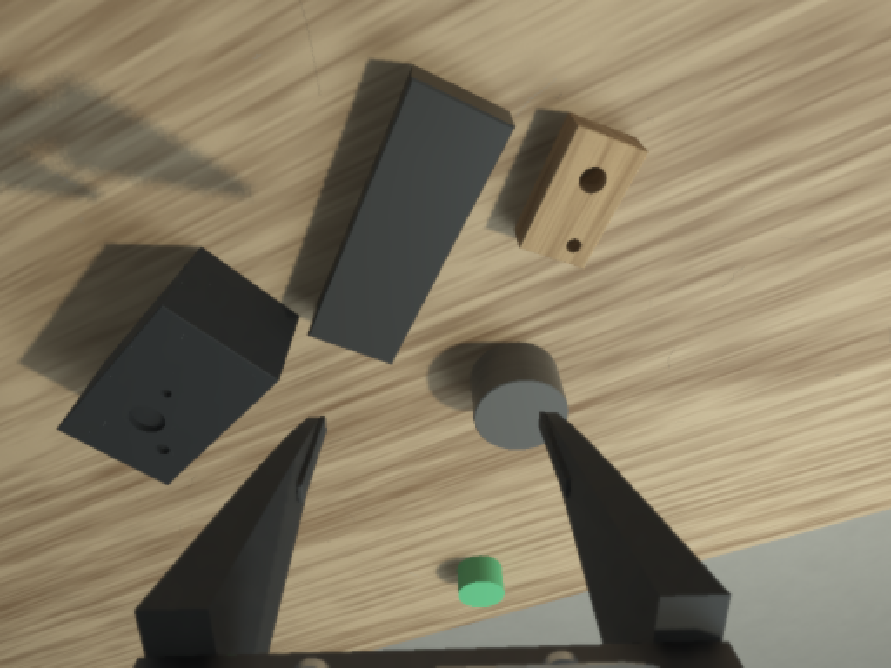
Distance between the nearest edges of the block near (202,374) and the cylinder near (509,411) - 0.103 m
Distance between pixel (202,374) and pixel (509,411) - 0.156 m
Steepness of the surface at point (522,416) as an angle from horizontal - 0 degrees
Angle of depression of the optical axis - 55 degrees
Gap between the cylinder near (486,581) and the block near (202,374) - 0.226 m
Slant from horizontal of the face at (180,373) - 0 degrees
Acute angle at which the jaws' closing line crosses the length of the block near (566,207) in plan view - 70 degrees
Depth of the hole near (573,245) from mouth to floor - 0.010 m
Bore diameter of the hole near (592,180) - 0.012 m
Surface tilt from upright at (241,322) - 0 degrees
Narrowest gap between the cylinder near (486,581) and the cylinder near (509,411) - 0.151 m
